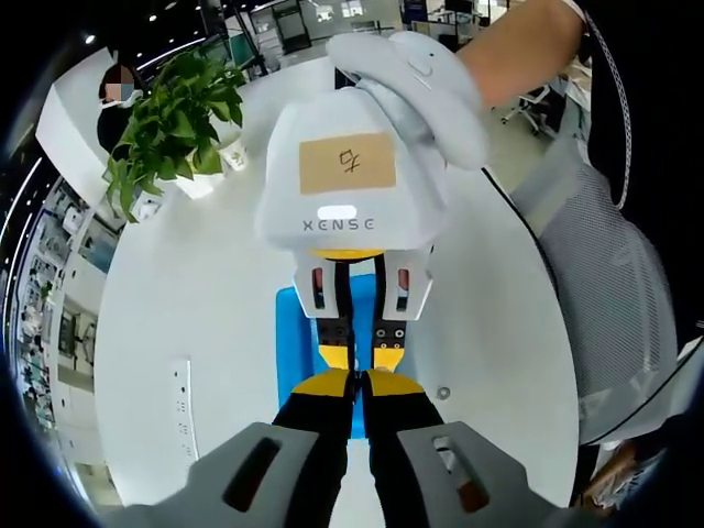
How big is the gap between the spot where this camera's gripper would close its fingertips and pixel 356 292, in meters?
0.154

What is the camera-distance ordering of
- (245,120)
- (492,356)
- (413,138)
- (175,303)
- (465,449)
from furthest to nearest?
(245,120) > (175,303) > (492,356) > (413,138) > (465,449)

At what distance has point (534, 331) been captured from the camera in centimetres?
22.6

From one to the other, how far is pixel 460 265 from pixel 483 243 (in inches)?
2.10

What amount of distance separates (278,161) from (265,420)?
30.6 centimetres

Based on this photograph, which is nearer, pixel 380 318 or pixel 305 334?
pixel 380 318

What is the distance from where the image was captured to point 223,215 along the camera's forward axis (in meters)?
0.420

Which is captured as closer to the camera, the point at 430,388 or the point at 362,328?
the point at 430,388

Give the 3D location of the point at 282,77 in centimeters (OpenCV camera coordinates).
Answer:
(-39.9, -101.3, 90.2)

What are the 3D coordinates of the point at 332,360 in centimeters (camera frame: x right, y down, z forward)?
(-1.6, 6.7, 15.4)

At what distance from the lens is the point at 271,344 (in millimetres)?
283

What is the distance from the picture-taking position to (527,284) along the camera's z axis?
0.255m

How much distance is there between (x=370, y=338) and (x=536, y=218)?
338 mm

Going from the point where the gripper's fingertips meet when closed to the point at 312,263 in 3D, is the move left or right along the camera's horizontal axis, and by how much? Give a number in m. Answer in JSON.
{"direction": "left", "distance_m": 0.030}

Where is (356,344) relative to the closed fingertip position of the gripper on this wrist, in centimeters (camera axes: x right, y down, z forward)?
(-0.2, 3.6, 14.9)

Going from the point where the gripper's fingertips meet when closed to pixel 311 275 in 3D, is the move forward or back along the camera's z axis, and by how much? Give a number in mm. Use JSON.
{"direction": "forward", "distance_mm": 25}

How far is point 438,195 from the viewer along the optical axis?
0.067 metres

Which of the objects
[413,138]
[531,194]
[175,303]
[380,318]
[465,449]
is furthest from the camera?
[175,303]

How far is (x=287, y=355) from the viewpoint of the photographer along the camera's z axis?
9.41 inches

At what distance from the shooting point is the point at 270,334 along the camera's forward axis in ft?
0.950

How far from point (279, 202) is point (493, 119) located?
242.3 cm

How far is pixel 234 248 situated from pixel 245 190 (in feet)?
0.486

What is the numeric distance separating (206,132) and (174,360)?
433mm

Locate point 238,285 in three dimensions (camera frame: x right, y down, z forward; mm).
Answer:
(-187, 32, 334)

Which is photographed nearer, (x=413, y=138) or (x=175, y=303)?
(x=413, y=138)

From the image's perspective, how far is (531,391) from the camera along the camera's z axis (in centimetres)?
19.3

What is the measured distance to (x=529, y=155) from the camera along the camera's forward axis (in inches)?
51.71
